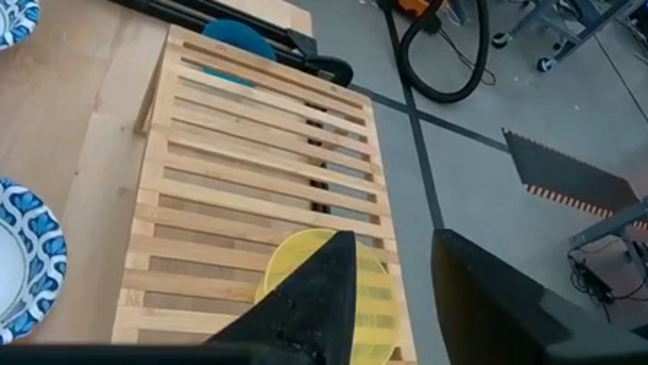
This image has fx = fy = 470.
Pixel column 418, row 113 lies at roughly 255 cm from the camera.
The distance between the lens and pixel column 522, row 203 is 261 cm.
Seen from the camera, pixel column 473, row 97 lies at a depth of 300 cm.
